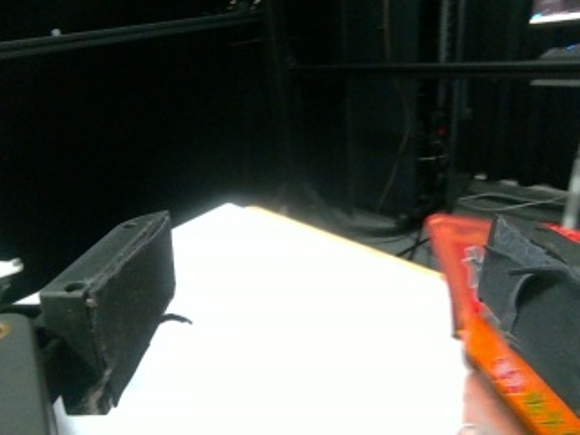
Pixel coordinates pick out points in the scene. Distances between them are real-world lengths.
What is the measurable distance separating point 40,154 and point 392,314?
3.417ft

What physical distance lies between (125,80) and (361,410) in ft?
3.861

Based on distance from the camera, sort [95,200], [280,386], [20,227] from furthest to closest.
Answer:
[95,200] > [20,227] > [280,386]

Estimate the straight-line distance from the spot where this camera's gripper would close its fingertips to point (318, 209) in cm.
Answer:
169.7

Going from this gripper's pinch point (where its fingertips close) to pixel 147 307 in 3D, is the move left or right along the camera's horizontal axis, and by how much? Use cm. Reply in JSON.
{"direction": "left", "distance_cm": 3.8}

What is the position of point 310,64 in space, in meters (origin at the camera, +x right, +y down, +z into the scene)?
(0.084, -0.612, 1.572)

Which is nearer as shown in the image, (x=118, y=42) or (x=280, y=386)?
(x=280, y=386)

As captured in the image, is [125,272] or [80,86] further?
[80,86]

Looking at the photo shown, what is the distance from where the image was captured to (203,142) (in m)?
1.485

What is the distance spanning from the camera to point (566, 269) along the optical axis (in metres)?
0.070

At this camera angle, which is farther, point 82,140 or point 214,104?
point 214,104

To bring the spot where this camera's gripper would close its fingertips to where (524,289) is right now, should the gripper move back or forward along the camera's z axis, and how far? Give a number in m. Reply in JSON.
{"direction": "back", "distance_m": 0.031}

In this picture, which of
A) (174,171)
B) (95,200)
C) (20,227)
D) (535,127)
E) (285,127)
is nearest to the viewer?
(20,227)

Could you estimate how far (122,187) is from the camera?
50.08 inches

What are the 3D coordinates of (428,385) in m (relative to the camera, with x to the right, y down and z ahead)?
(0.135, 0.163, 0.381)

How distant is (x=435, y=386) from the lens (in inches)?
14.87

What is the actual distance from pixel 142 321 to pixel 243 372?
37.2cm

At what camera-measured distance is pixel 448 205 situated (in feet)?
5.921

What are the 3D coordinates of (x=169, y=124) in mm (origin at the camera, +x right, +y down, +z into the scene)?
(-415, -322, 1353)

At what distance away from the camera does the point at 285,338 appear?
0.462 m

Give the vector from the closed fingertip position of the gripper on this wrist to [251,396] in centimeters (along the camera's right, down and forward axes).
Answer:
(-4.7, 17.3, 28.2)

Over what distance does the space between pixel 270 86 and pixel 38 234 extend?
100.4 centimetres

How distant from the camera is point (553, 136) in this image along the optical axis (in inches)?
74.48

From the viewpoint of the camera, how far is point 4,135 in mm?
996

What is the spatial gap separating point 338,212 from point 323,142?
13.21 inches

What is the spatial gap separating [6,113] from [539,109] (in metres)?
2.120

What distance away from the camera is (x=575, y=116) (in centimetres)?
179.4
